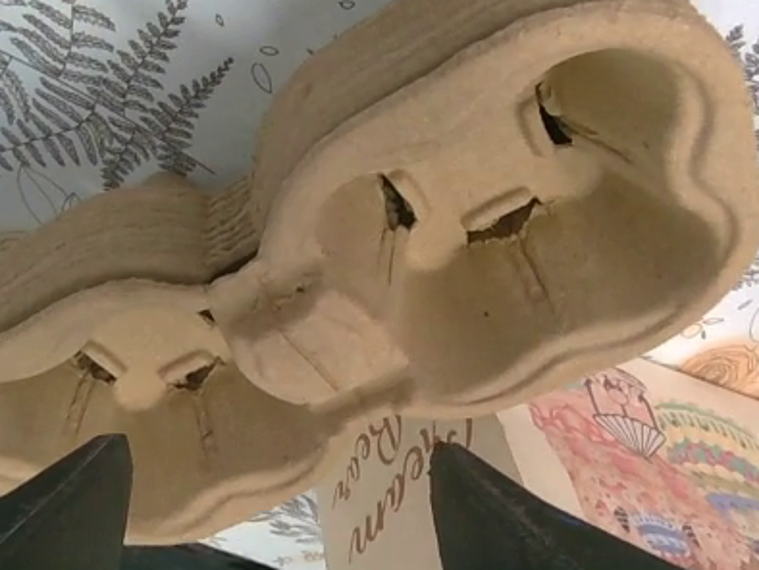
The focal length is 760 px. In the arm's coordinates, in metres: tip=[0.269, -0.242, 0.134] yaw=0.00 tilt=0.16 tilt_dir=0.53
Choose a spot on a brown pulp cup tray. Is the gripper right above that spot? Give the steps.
Brown pulp cup tray: pixel (501, 191)
Where the gripper would land: (253, 306)
Gap right in the picture ≈ 0.073 m
Gap up in the picture ≈ 0.005 m
Picture right, in the arm's axes = (cos(yaw), sin(yaw)) = (cos(0.00), sin(0.00)) = (1.000, 0.000)
Picture up, in the arm's axes = (-sin(yaw), cos(yaw)) = (0.000, 1.000)
Move = gap right * picture right + gap up * picture up = 0.073 * (1.000, 0.000) + 0.005 * (0.000, 1.000) = (0.073, 0.005) m
Goal = tip + move = (0.269, -0.242) + (0.073, 0.005) = (0.342, -0.237) m
Length of the move = sqrt(0.073^2 + 0.005^2) = 0.073 m
Lined up (within 0.02 m)? 0.073 >= 0.02, so no
